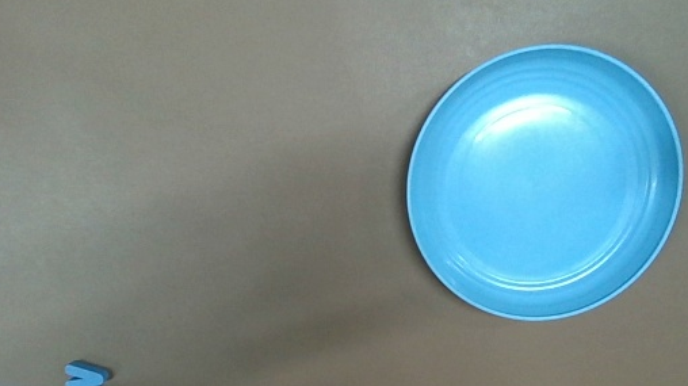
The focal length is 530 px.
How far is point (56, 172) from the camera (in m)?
0.389
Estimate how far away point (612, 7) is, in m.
0.365
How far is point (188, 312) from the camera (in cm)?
42.0
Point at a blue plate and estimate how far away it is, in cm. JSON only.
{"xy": [545, 169], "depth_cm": 38.9}
